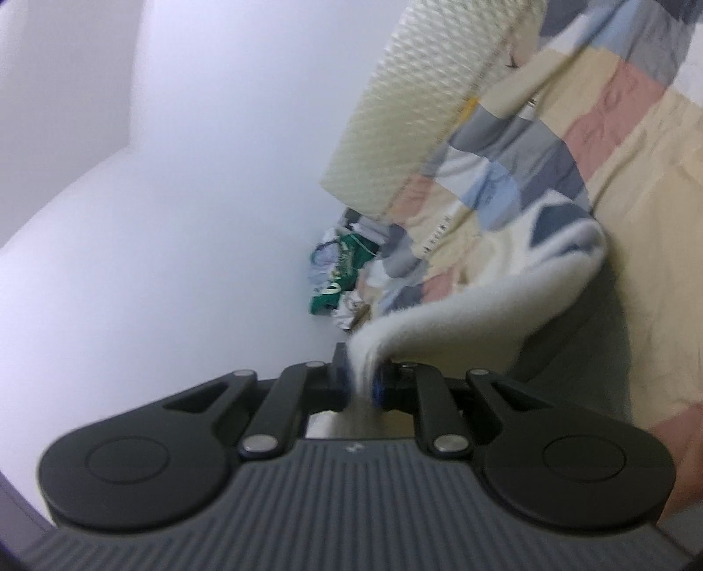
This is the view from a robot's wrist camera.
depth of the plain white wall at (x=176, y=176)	1.63 m
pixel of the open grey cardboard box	can't see any open grey cardboard box
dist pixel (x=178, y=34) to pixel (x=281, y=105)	0.77 m
